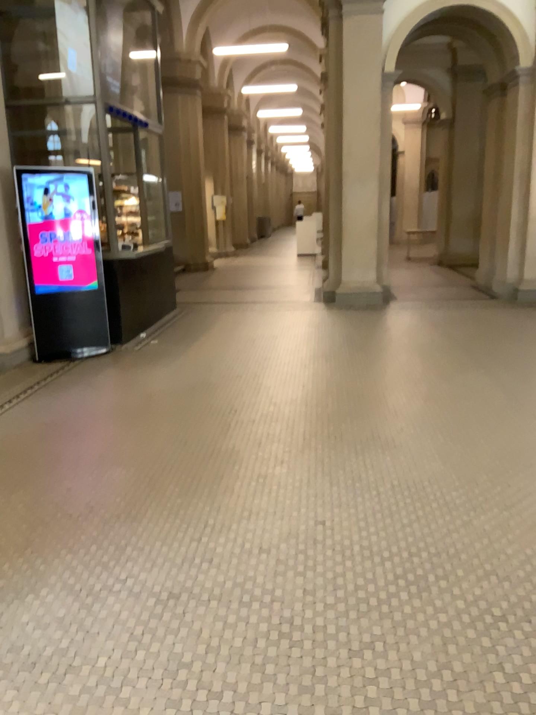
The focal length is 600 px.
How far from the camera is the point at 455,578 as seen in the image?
2.32 metres

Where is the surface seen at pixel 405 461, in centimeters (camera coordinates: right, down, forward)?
(77, 60, 339)

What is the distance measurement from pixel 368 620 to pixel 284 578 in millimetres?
385

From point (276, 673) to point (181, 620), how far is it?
0.42 meters

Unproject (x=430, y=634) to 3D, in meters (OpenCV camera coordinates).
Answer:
(0.54, 0.94, 2.03)

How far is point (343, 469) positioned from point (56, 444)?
180 centimetres

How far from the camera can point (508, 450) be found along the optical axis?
3510 millimetres

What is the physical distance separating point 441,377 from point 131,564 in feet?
10.4

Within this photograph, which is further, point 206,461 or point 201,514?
point 206,461

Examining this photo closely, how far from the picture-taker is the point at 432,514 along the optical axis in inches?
111

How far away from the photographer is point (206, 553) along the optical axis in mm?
2535

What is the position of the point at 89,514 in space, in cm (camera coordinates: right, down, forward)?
(-86, 76, 288)

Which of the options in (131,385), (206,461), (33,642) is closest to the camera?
(33,642)

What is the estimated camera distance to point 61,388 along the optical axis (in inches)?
196

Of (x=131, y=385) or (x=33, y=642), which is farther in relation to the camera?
(x=131, y=385)

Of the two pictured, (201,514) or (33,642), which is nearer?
(33,642)

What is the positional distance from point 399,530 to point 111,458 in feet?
5.70

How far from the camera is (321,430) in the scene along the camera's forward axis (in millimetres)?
3885

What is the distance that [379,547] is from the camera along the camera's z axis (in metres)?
2.54

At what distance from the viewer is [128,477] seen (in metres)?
3.26

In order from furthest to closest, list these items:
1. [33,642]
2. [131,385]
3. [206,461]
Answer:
[131,385] → [206,461] → [33,642]

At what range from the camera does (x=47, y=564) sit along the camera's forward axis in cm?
250

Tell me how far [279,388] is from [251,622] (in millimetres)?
2726
